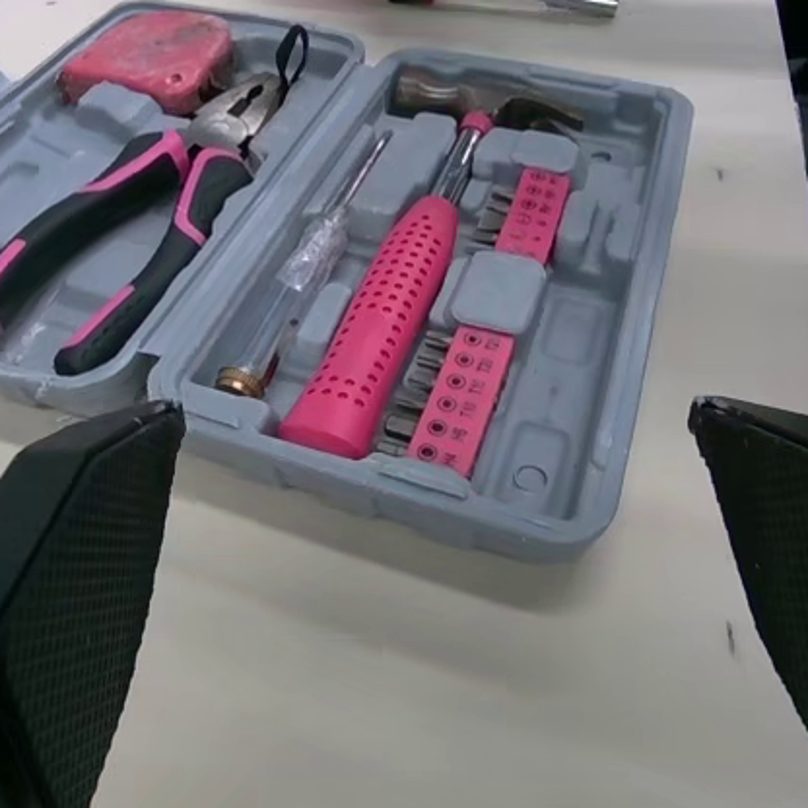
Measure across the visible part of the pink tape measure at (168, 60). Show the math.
Real size ≈ 6.1 cm
Opposite edges: (79, 50), (228, 68)
Size in pixels = √((228 - 79)² + (68 - 50)²) = 150 px
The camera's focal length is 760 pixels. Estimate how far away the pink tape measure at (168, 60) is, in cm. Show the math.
Depth = focal length · real size / size in pixels = 760 · 6.1 / 150 = 30.9 cm
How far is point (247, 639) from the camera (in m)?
0.170
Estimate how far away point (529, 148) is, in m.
0.260
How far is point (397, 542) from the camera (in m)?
0.184
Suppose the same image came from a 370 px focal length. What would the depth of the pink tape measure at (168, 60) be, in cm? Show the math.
Depth = focal length · real size / size in pixels = 370 · 6.1 / 150 = 15.0 cm
